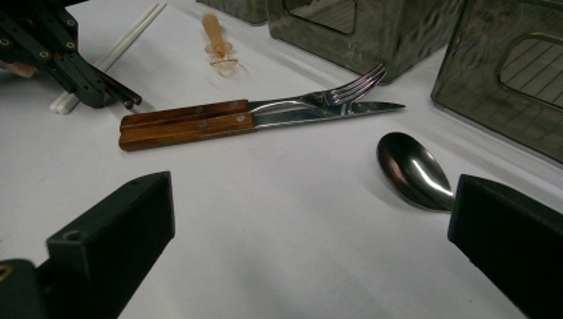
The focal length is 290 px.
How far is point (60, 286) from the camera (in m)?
0.052
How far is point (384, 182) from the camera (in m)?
0.166
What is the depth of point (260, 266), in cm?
14.2
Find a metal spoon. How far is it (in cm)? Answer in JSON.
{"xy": [410, 169], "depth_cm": 15.4}
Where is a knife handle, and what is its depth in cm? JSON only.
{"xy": [153, 136], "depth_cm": 20.5}
